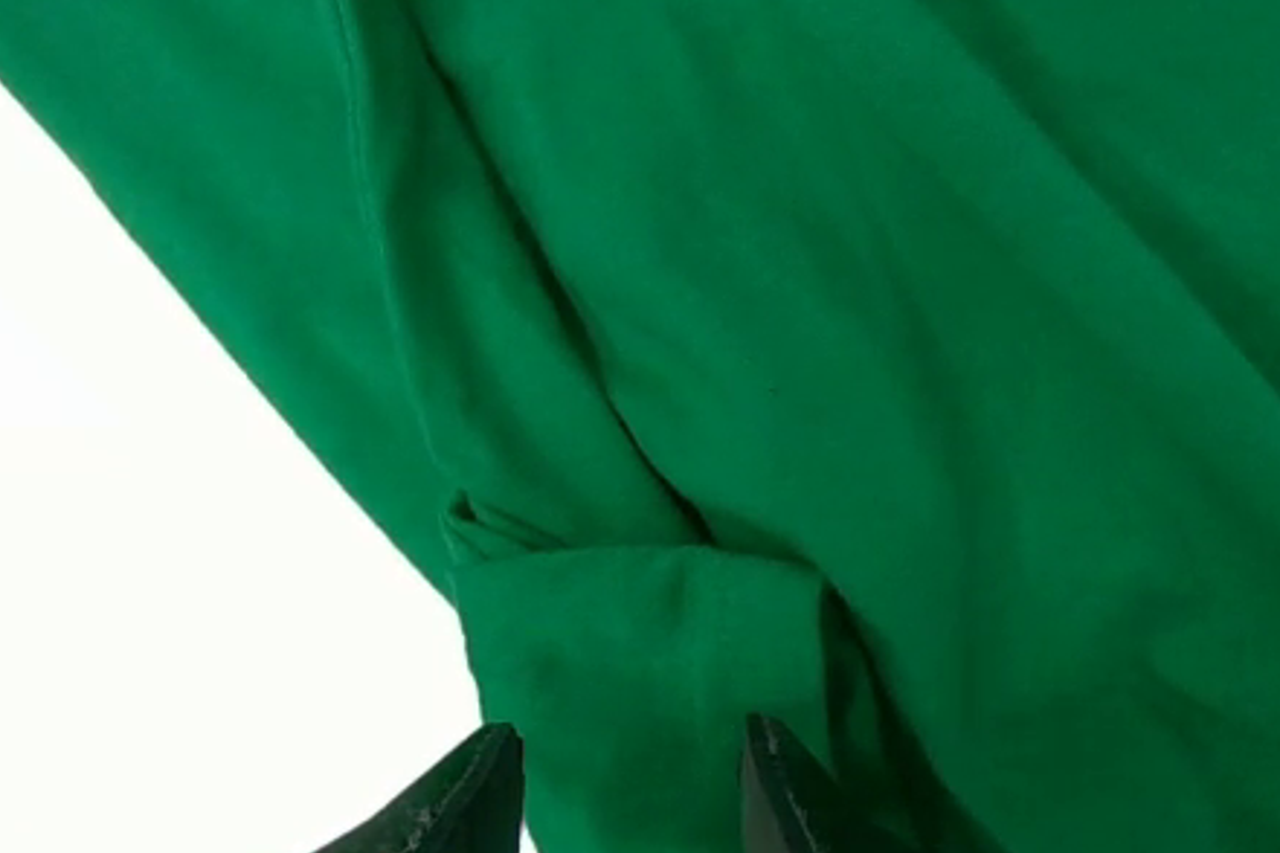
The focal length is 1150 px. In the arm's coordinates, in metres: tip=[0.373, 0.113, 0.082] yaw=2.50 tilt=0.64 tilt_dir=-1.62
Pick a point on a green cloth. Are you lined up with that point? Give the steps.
Green cloth: pixel (997, 340)
Spot straight below the gripper: (712, 658)
Offset right in the picture ≈ 0.036 m
Offset up in the picture ≈ 0.047 m
Picture right, in the arm's axes = (cos(yaw), sin(yaw)) = (cos(2.50), sin(2.50)) = (-0.801, 0.598)
Picture up, in the arm's axes = (-sin(yaw), cos(yaw)) = (-0.598, -0.801)
Move = offset right × picture right + offset up × picture up = 0.036 × (-0.801, 0.598) + 0.047 × (-0.598, -0.801) = (-0.057, -0.016) m
Target = tip + move = (0.373, 0.113) + (-0.057, -0.016) = (0.316, 0.097) m
Length of the move = √((-0.057)² + (-0.016)²) = 0.059 m
Lined up (within 0.02 m)? 0.059 ≥ 0.02, so no
